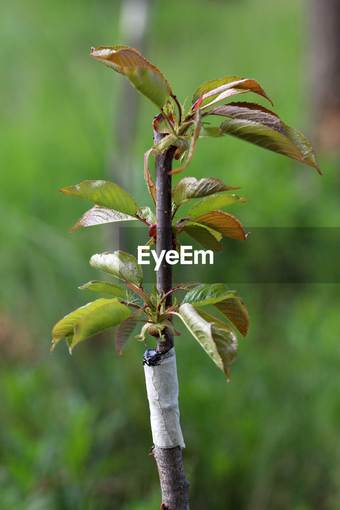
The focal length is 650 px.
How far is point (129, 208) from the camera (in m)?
0.451
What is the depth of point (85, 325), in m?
0.424
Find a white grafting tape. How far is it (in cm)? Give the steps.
Position in the image: (164, 402)
Opposite edges: (161, 357), (167, 446)
Span in the image = sqrt((167 - 161)**2 + (446 - 357)**2) = 89 px
Actual span ~ 6.1 cm
Depth = focal length * actual span / span in the image = 650 * 6.1 / 89 = 44.6 cm
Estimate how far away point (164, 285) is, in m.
0.443
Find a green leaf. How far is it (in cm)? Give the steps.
Position in the image: (269, 123)
Opposite edges: (222, 104), (320, 171)
Span in the image = sqrt((320 - 222)**2 + (171 - 104)**2) = 119 px
Actual span ~ 7.5 cm
Depth = focal length * actual span / span in the image = 650 * 7.5 / 119 = 41.0 cm
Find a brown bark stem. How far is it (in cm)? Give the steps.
Position in the image: (163, 284)
Opposite edges: (158, 134), (173, 508)
Span in the image = sqrt((173 - 158)**2 + (508 - 134)**2) = 374 px
Actual span ~ 25.5 cm
Depth = focal length * actual span / span in the image = 650 * 25.5 / 374 = 44.3 cm
